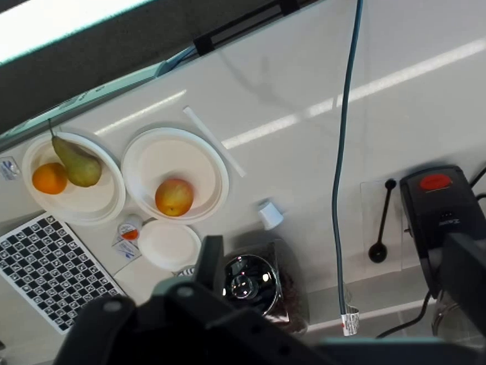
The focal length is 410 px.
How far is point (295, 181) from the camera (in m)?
0.831
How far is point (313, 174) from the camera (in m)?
0.818
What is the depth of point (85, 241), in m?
0.968
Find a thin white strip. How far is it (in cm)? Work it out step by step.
Position in the image: (210, 137)
Opposite edges: (184, 107), (245, 175)
Size in pixels = √((245 − 184)² + (175 − 107)²) = 91 px
Physical size ≈ 17.8 cm
Depth = focal length × physical size ÷ size in pixels = 410 × 17.8 ÷ 91 = 80.2 cm
